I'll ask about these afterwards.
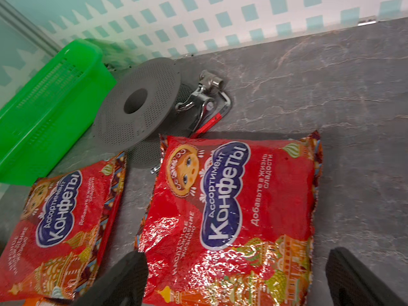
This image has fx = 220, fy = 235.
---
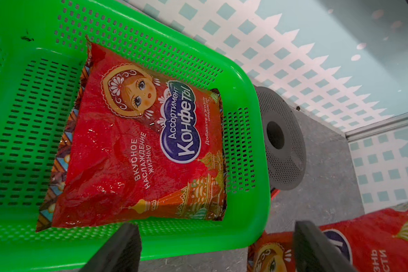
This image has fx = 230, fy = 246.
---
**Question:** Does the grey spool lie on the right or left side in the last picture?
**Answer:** right

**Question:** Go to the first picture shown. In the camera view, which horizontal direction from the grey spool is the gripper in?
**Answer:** right

